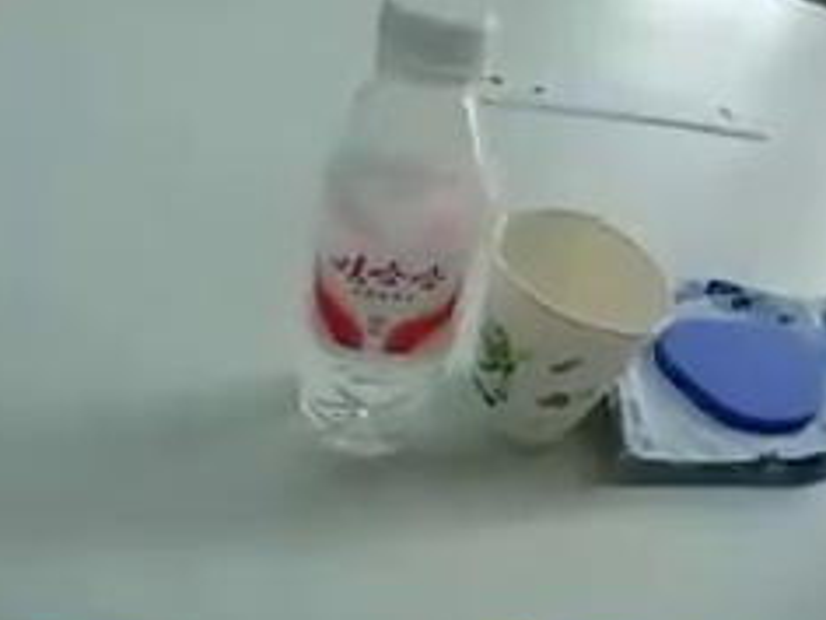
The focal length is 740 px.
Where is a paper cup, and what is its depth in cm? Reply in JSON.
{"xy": [579, 324], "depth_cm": 24.2}
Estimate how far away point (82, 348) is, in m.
0.313
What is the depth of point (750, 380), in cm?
32.6
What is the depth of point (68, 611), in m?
0.228
